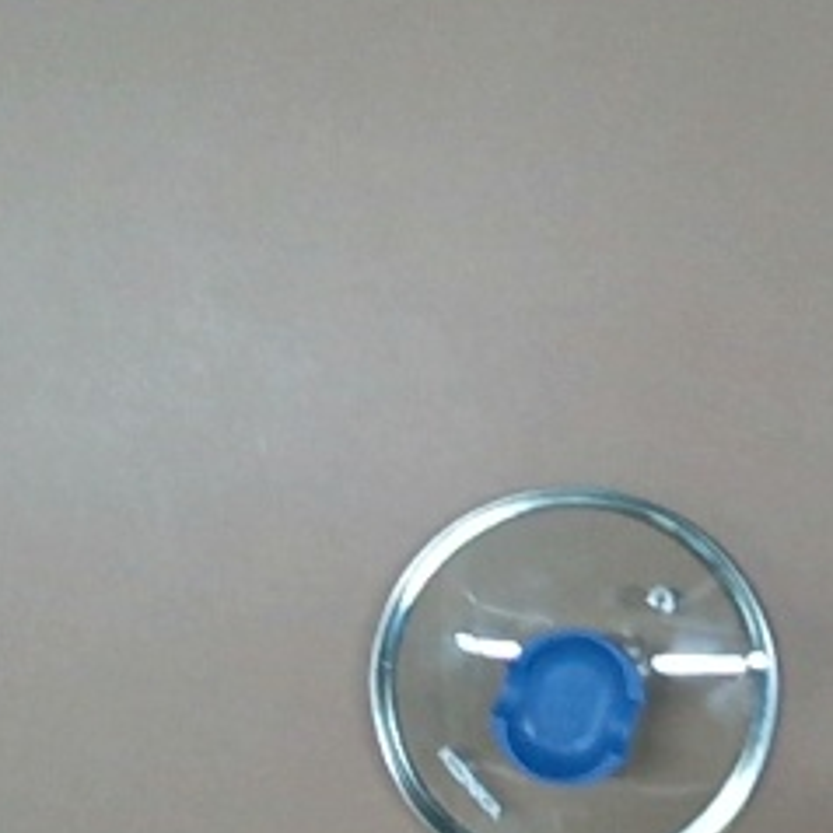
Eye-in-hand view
- How wide does the blue knob at (x=575, y=694) measure?
- Approx. 0.057 metres
